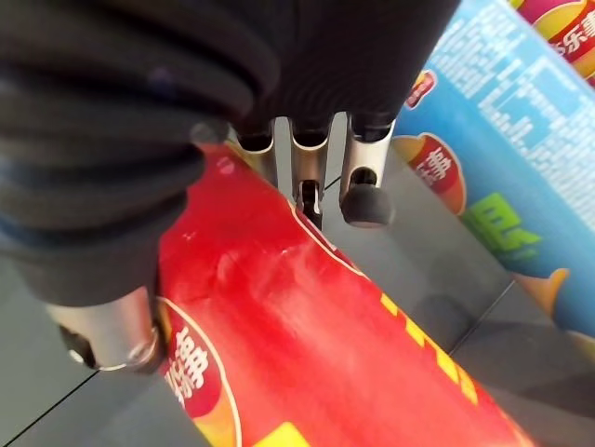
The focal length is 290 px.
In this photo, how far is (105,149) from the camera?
46 millimetres

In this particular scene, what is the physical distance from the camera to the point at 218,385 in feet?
0.284

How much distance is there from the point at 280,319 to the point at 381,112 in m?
0.070

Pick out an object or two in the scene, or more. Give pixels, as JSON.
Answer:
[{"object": "blue can", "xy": [502, 157]}]

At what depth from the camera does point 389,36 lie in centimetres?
6.1

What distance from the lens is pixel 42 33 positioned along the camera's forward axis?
0.035 metres

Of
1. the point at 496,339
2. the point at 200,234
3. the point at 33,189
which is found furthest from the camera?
the point at 496,339

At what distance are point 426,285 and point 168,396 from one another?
28.6 centimetres

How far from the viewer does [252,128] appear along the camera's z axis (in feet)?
0.391

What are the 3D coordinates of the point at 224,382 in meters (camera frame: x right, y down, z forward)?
(-0.016, 0.041, 0.086)

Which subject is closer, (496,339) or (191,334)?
(191,334)

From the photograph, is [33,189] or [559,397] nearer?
[33,189]

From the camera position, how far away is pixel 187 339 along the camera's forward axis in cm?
9.1

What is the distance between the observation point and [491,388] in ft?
0.877

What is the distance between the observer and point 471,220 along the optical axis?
0.491ft

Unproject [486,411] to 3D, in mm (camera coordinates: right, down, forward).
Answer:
(63, 53, 91)

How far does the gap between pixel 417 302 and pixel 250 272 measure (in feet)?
0.927

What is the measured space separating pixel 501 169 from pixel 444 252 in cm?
23.6
